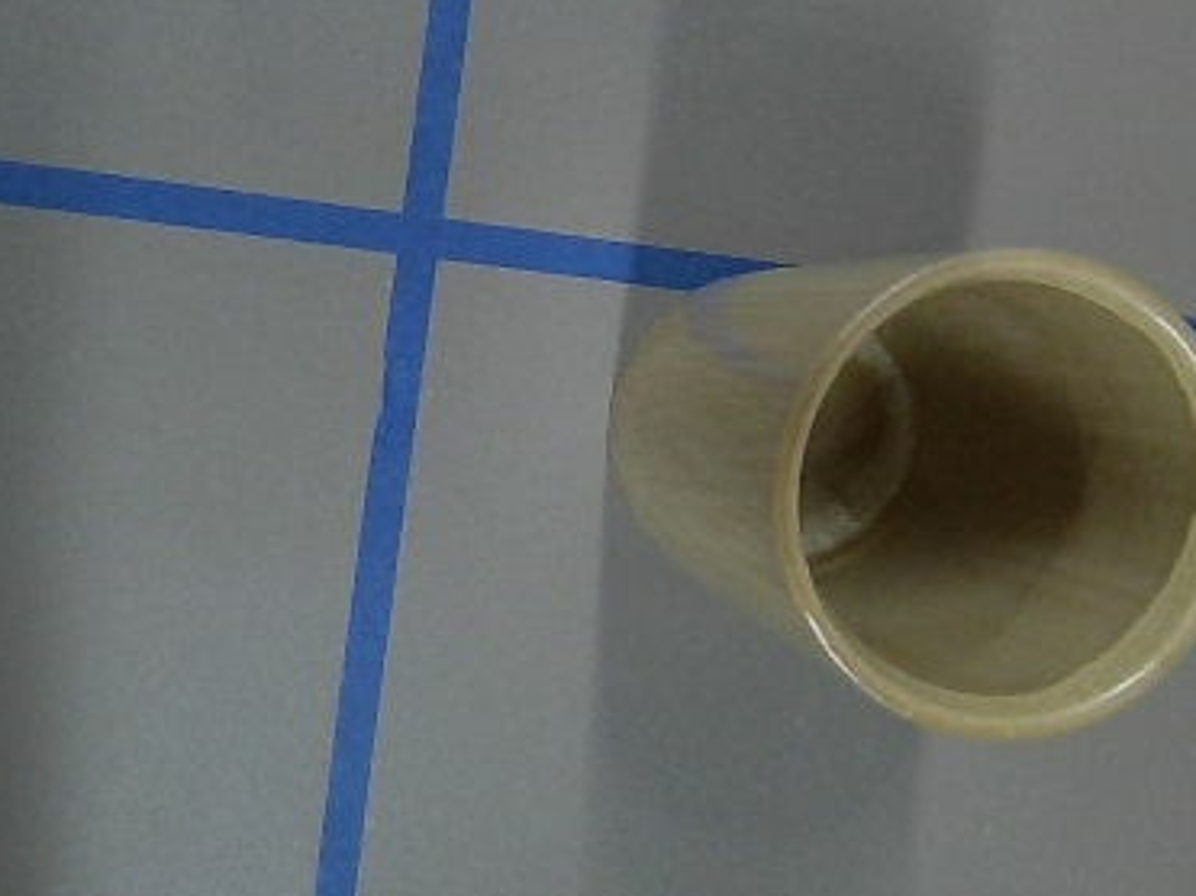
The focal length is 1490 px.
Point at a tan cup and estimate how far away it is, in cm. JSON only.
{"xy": [952, 465], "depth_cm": 35.6}
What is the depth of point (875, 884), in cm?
38.7
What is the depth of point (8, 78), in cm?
35.4
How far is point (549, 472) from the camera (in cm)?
37.3
